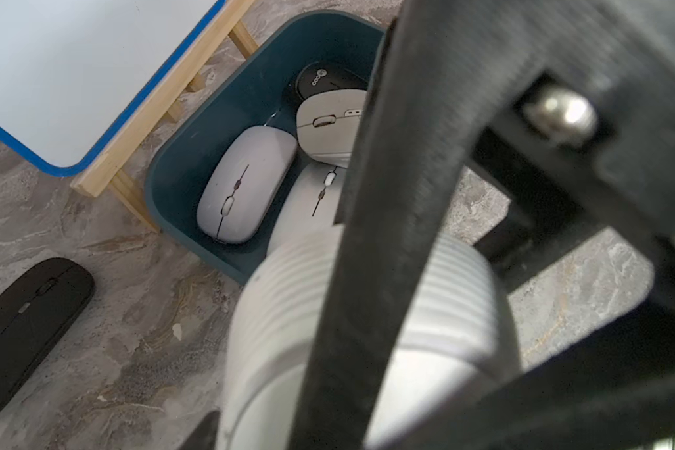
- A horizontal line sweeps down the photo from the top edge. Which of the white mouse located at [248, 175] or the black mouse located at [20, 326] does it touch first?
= the white mouse
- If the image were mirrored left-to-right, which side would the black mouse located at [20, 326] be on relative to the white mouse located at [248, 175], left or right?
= right
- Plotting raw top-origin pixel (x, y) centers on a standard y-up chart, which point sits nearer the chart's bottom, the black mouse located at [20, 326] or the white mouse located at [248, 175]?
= the white mouse
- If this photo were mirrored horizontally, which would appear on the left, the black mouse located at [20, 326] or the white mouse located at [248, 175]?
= the white mouse
